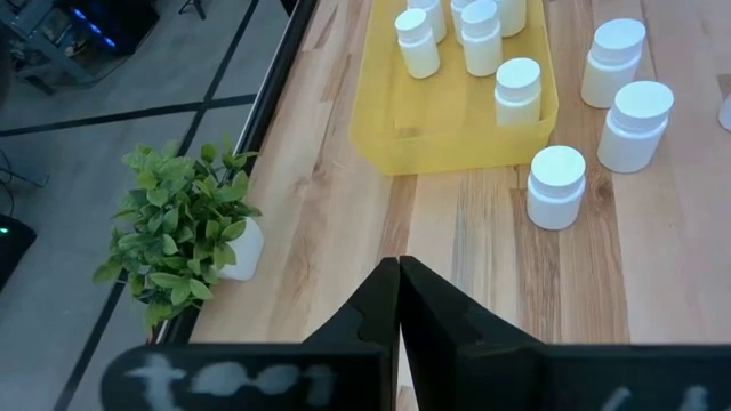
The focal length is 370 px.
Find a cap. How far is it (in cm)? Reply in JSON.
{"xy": [643, 98], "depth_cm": 26.6}
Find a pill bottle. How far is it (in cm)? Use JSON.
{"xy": [556, 180], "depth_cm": 26.0}
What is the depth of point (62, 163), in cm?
242.5
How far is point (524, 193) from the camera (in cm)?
33.8
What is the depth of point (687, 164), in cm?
30.1
